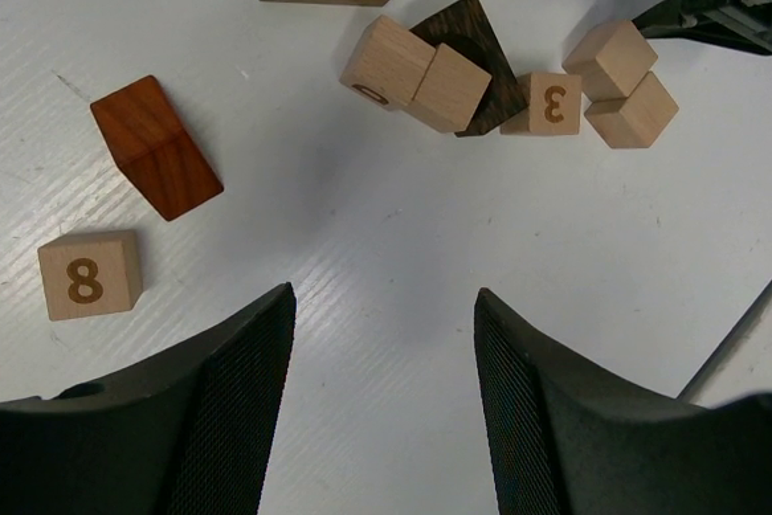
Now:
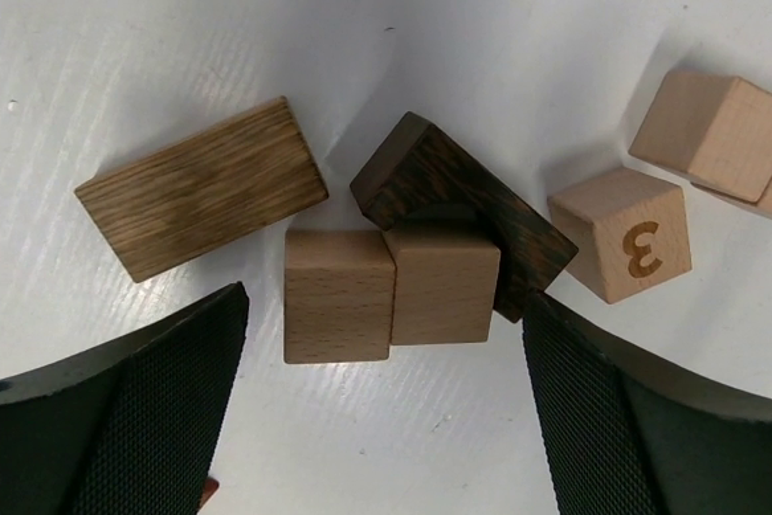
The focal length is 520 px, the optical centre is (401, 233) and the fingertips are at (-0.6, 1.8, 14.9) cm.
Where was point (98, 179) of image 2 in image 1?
out of view
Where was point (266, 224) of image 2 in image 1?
out of view
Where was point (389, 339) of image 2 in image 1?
[416, 92]
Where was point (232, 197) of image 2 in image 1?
out of view
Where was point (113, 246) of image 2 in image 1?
out of view
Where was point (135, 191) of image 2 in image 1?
out of view
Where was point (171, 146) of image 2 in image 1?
out of view
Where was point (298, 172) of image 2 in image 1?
out of view
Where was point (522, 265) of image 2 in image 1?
[496, 98]
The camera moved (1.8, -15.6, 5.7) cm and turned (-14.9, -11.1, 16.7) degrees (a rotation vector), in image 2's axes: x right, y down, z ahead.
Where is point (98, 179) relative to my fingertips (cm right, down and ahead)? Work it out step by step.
Same point in image 1: out of view, so can't triangulate
Depth by eye ≈ 13.4 cm
Right of the camera = (x - centre x) × depth / focal length = (98 - 401) × 13.4 / 520 = -7.8 cm
Down from the camera = (y - centre y) × depth / focal length = (179 - 233) × 13.4 / 520 = -1.4 cm
Offset = (right, down, depth) - fingertips = (-7.8, -1.4, 13.4) - (-0.6, 1.8, 14.9) = (-7.2, -3.2, -1.5) cm
Between the fingers? no
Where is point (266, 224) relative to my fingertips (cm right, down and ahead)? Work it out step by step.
Same point in image 1: out of view, so can't triangulate
Depth by eye ≈ 14.5 cm
Right of the camera = (x - centre x) × depth / focal length = (266 - 401) × 14.5 / 520 = -3.8 cm
Down from the camera = (y - centre y) × depth / focal length = (224 - 233) × 14.5 / 520 = -0.3 cm
Offset = (right, down, depth) - fingertips = (-3.8, -0.3, 14.5) - (-0.6, 1.8, 14.9) = (-3.2, -2.1, -0.4) cm
Between the fingers? maybe
